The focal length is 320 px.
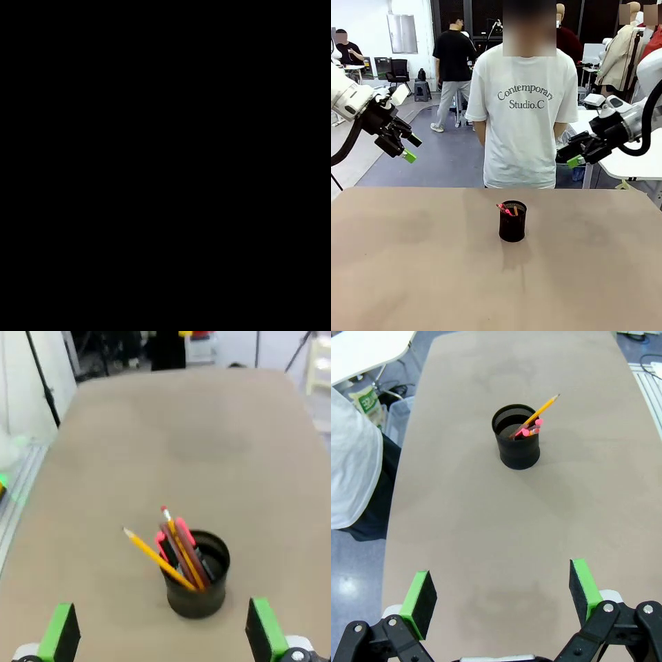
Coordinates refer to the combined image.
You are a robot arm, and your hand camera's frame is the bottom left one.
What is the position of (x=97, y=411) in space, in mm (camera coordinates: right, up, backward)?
(-170, 215, -777)

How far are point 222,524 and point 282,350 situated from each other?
3.191m

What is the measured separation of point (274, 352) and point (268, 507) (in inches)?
120.34

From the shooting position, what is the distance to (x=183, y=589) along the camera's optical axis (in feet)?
1.140

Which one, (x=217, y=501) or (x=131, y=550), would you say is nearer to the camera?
(x=131, y=550)

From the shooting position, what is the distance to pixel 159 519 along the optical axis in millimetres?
531

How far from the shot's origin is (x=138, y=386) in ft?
2.740

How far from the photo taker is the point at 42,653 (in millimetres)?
97

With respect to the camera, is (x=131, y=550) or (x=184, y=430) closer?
(x=131, y=550)

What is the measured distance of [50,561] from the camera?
0.496 metres

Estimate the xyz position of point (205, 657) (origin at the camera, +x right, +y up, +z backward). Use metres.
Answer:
(0.052, -0.205, -0.374)

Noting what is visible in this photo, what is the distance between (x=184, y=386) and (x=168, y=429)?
0.193 m

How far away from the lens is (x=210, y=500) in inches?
21.55

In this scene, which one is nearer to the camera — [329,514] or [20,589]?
[20,589]

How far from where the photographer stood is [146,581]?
1.494ft

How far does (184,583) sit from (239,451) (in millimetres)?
342

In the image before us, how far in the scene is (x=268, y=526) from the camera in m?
0.498

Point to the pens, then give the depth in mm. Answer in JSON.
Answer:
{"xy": [173, 546], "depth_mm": 369}
